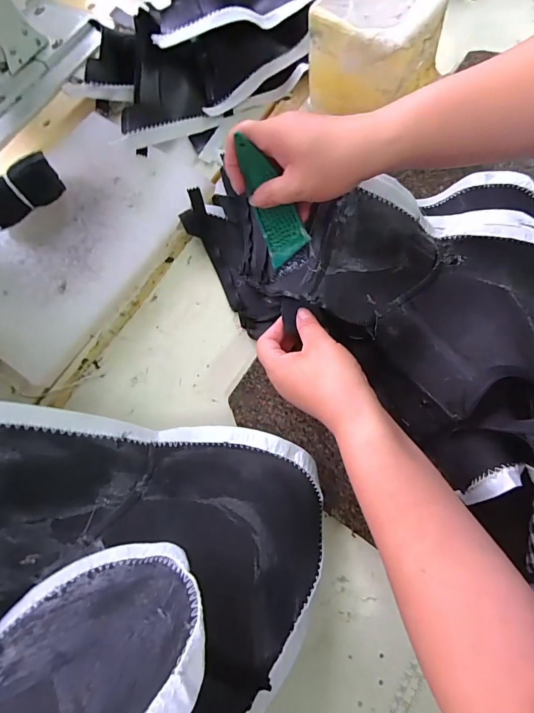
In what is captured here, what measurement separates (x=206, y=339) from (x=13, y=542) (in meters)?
0.237

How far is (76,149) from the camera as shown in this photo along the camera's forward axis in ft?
1.531

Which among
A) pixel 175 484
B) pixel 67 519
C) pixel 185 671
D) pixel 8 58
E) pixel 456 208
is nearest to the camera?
pixel 185 671

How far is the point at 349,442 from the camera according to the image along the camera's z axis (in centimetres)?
26.9

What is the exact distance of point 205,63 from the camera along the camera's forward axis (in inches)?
18.75

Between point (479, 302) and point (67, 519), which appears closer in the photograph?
point (67, 519)

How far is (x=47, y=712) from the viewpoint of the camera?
21.5 centimetres

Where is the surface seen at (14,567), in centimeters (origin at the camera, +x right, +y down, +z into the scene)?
(-18.8, 15.7, 29.8)

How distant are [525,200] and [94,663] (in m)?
0.525

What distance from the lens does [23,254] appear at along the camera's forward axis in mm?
434

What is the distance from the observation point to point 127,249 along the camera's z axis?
16.93 inches

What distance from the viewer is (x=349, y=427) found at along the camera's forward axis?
10.51 inches

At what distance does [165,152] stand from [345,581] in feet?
1.716

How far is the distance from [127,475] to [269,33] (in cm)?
55.2

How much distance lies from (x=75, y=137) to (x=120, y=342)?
0.279 meters

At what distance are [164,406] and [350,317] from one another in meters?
0.220

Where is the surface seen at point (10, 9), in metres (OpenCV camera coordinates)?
(-0.320, -0.436, 0.455)

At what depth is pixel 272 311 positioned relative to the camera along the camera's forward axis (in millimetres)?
404

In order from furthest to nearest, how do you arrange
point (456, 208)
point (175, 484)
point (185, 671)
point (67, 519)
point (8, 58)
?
point (8, 58) → point (456, 208) → point (175, 484) → point (67, 519) → point (185, 671)

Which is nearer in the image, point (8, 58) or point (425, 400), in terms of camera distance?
point (425, 400)

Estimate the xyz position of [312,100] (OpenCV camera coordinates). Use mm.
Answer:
(61, -336, 458)

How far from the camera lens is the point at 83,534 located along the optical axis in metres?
0.312

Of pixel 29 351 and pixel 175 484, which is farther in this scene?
pixel 29 351
